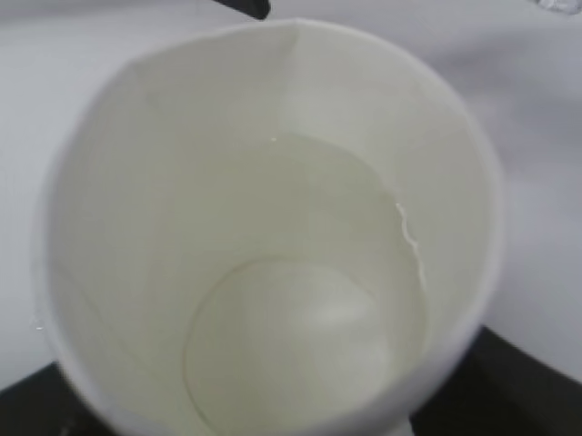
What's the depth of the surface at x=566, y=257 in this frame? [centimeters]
19 centimeters.
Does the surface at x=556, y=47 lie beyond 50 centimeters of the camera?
No.
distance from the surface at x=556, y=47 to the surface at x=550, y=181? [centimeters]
12 centimeters.
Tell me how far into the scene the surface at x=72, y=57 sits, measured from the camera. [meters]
0.32 meters.
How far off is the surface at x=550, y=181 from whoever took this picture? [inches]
8 inches.
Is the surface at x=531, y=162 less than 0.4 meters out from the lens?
Yes.
